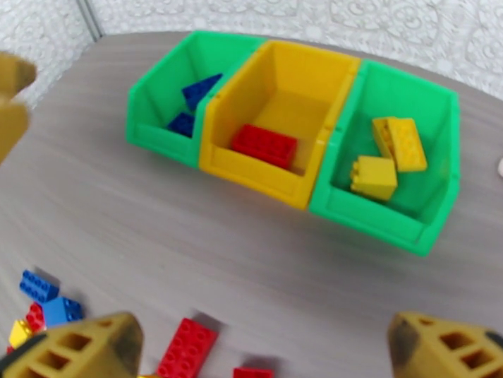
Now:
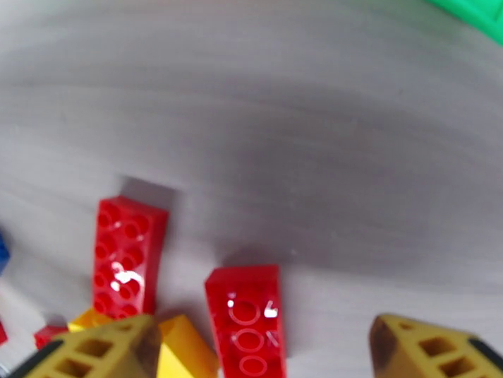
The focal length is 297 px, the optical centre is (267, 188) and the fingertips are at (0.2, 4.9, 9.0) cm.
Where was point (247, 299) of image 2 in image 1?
out of view
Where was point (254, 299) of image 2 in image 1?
out of view
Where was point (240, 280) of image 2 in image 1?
[253, 371]
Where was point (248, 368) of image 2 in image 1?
out of view
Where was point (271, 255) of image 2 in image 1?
[271, 366]
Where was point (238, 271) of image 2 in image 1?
[252, 369]
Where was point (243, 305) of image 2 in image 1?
out of view
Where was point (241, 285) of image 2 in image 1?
[253, 374]
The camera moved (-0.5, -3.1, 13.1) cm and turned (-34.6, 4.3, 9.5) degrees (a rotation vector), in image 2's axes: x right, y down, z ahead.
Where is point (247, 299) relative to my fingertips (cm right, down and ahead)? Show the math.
Same point in image 1: out of view, so can't triangulate
Estimated depth ~ 12.0 cm
Right of the camera ~ -0.9 cm
Down from the camera ~ 4.7 cm
Offset = (right, down, depth) - fingertips = (-0.9, 4.7, 12.0) - (0.2, 4.9, 9.0) = (-1.1, -0.2, 3.0) cm
Between the fingers? no
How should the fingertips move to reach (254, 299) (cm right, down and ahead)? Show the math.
Same point in image 1: out of view, so can't triangulate
Estimated depth ~ 12.0 cm
Right of the camera ~ -0.6 cm
Down from the camera ~ 4.8 cm
Offset = (right, down, depth) - fingertips = (-0.6, 4.8, 12.0) - (0.2, 4.9, 9.0) = (-0.8, -0.1, 3.0) cm
Between the fingers? no
